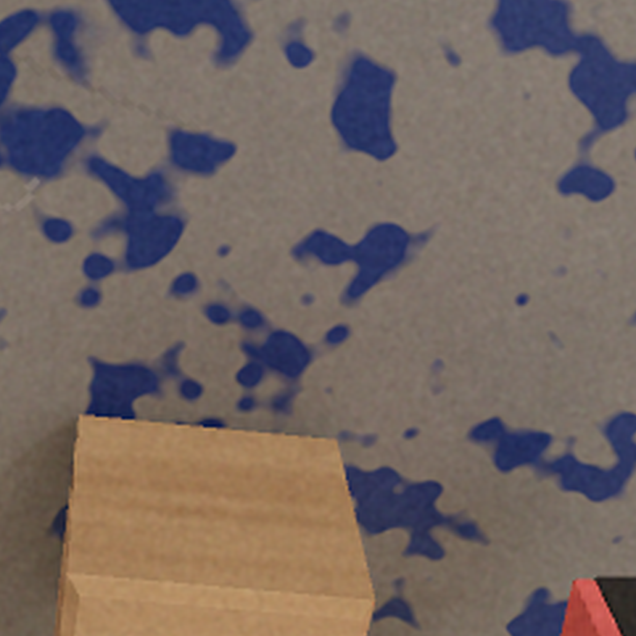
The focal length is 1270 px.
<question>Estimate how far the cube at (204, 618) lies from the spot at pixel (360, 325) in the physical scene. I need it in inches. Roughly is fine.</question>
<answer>That's roughly 1 inch.</answer>
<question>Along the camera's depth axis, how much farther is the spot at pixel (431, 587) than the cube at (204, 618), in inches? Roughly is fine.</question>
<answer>Depth difference is 1 inch.</answer>
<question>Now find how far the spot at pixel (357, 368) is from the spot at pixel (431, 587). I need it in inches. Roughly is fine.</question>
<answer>My estimate is 1 inch.</answer>
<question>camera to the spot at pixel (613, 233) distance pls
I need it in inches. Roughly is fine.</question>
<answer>Around 4 inches.</answer>
